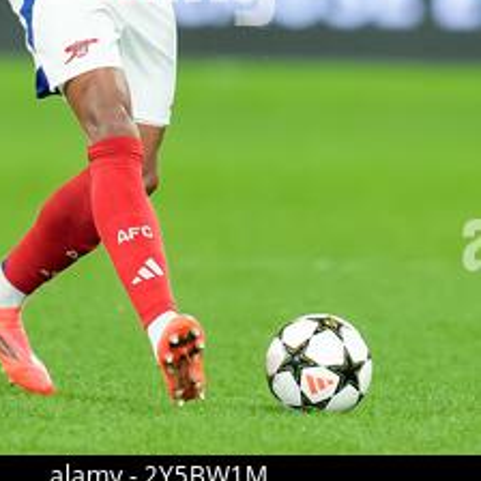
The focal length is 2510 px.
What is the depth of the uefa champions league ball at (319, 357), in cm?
679.3
